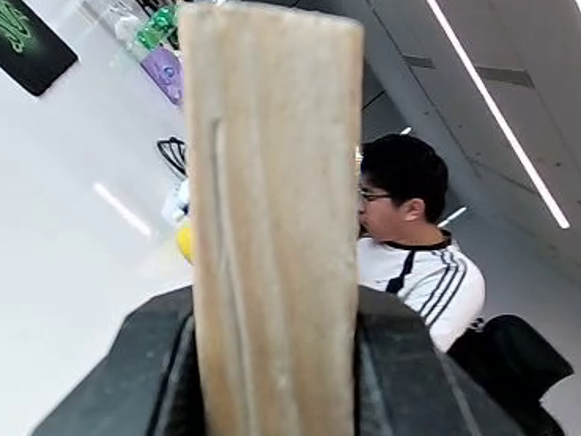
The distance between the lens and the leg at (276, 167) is 6.4cm.
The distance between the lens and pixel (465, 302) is 106.9cm.
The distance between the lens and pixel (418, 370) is 6.3cm.
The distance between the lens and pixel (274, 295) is 6.5cm.
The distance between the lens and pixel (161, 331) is 7.0cm.
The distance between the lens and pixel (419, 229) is 117.3cm.
